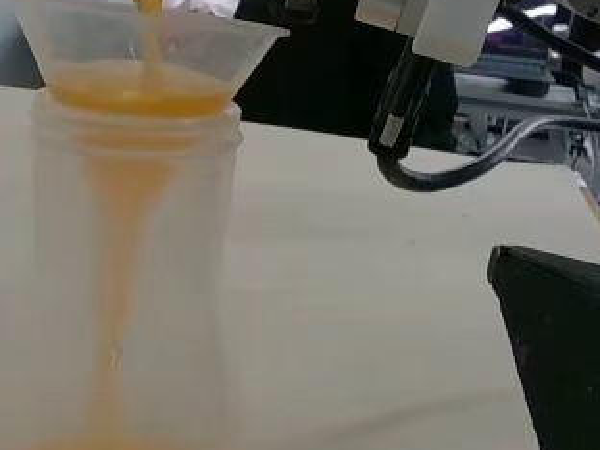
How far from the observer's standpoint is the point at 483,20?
0.174 meters

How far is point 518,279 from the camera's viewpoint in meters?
0.101

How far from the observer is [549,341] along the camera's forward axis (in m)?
0.092

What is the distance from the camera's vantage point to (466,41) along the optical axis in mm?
177

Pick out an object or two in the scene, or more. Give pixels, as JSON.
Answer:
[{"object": "bottle", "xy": [131, 333]}, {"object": "funnel", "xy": [147, 47]}]

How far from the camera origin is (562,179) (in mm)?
711

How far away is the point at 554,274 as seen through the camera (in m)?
0.093

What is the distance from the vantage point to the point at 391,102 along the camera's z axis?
0.207 metres

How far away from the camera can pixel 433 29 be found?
17.5 centimetres
